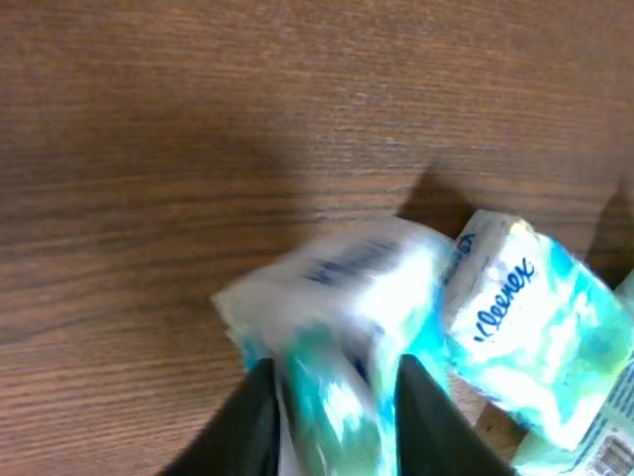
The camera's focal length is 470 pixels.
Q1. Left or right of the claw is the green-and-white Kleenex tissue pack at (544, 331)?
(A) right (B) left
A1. (A)

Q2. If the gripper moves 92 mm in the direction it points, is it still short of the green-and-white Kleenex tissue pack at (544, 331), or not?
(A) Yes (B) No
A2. (B)

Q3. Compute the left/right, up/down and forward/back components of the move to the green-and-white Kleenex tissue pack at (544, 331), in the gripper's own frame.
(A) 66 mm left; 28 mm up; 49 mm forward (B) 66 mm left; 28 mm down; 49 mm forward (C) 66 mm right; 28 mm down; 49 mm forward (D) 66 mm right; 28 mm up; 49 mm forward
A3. (C)

